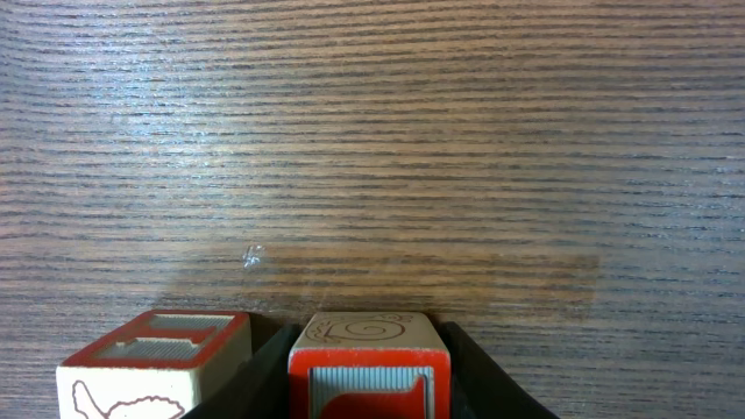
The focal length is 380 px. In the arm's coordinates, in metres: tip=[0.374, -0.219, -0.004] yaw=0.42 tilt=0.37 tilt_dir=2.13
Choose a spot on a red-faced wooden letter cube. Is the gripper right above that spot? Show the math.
Red-faced wooden letter cube: at (368, 356)
Spot straight below the gripper: (368, 344)
Offset right in the picture ≈ 0.002 m
Offset up in the picture ≈ 0.009 m (as if seen from straight overhead; perspective puts the point's pixel below the landing spot)
Picture right, in the arm's axes = (cos(yaw), sin(yaw)) = (cos(0.42), sin(0.42)) = (0.913, 0.408)
Picture up, in the arm's axes = (-sin(yaw), cos(yaw)) = (-0.408, 0.913)
Move = offset right × picture right + offset up × picture up = 0.002 × (0.913, 0.408) + 0.009 × (-0.408, 0.913) = (-0.002, 0.009) m
Target = tip + move = (0.374, -0.219) + (-0.002, 0.009) = (0.372, -0.210) m
Distance to move = √((-0.002)² + 0.009²) = 0.009 m
Lined up (within 0.02 m)? 0.009 < 0.02, so yes
